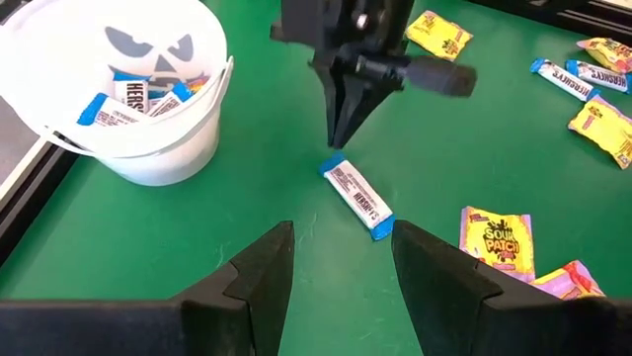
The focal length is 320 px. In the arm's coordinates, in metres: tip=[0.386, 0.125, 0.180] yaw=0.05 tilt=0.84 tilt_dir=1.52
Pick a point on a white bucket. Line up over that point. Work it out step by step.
White bucket: at (69, 39)
Going straight down, the gripper lands at: (308, 305)
Error right in the picture ≈ -0.201 m
Error up in the picture ≈ 0.185 m
Picture right, in the arm's axes = (cos(yaw), sin(yaw)) = (cos(0.05), sin(0.05)) = (0.999, 0.050)
Picture up, in the arm's axes = (-sin(yaw), cos(yaw)) = (-0.050, 0.999)
Move = error right * picture right + error up * picture up = -0.201 * (0.999, 0.050) + 0.185 * (-0.050, 0.999) = (-0.210, 0.175) m
Target = tip + move = (0.386, 0.125) + (-0.210, 0.175) = (0.176, 0.300) m
Distance to move = sqrt((-0.210)^2 + 0.175^2) = 0.273 m
Lined up to begin with (within 0.02 m)? 0.273 >= 0.02, so no
